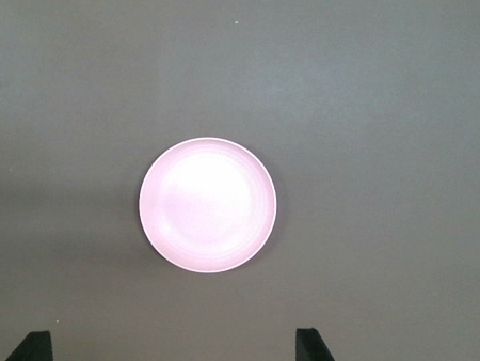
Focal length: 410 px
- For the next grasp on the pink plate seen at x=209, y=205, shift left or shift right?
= right
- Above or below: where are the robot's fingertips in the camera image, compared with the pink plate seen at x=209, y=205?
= below
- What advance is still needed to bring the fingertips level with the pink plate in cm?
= 44.5
